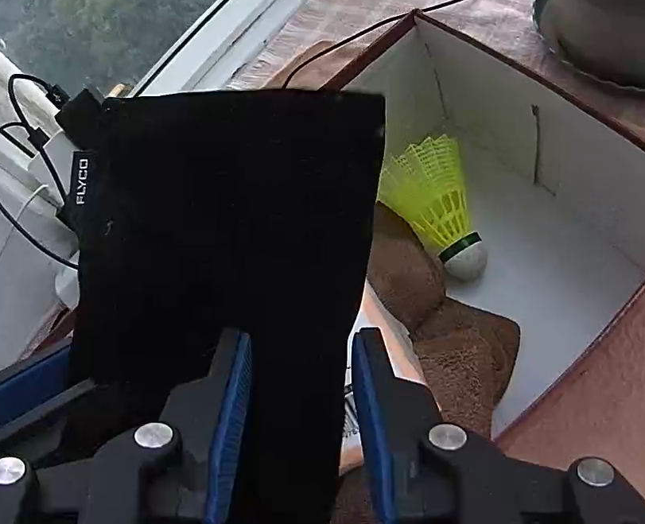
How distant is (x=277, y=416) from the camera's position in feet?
0.402

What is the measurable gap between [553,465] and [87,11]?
49.3 centimetres

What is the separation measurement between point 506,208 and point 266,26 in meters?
0.311

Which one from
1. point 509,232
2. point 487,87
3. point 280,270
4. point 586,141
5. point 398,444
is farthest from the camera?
point 509,232

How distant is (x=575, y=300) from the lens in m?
0.256

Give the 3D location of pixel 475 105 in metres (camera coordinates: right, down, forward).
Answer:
(0.094, -0.093, 0.278)

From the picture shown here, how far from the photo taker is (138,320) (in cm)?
13.6

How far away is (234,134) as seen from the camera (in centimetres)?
12.2

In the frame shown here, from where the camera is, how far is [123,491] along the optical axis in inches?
2.58

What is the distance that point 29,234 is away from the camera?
0.343 meters

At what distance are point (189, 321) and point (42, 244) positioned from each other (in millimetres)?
300

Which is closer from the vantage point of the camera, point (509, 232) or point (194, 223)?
point (194, 223)

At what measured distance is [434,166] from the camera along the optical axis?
26.8 centimetres

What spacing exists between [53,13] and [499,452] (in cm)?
44.7

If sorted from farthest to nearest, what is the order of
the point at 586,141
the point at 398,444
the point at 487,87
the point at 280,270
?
the point at 487,87
the point at 586,141
the point at 280,270
the point at 398,444

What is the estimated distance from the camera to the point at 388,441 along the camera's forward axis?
8.2cm

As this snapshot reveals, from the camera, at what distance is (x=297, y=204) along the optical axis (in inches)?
4.67

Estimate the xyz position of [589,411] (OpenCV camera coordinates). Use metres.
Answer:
(0.145, 0.084, 0.231)

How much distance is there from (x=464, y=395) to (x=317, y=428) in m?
0.116

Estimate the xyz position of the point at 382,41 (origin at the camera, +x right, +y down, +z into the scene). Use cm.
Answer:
(3.5, -12.2, 25.3)

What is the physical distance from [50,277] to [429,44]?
34.7 cm

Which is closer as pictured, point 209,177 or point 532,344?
point 209,177
